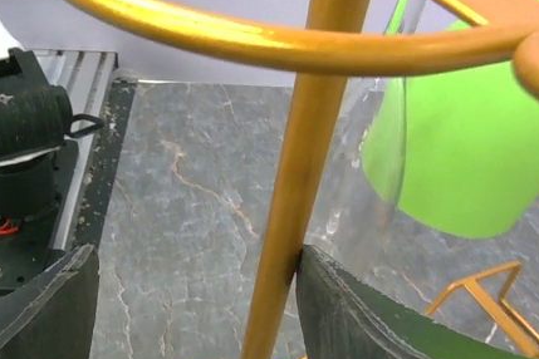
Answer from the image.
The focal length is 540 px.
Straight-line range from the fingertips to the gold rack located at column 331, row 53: 9.8 cm.
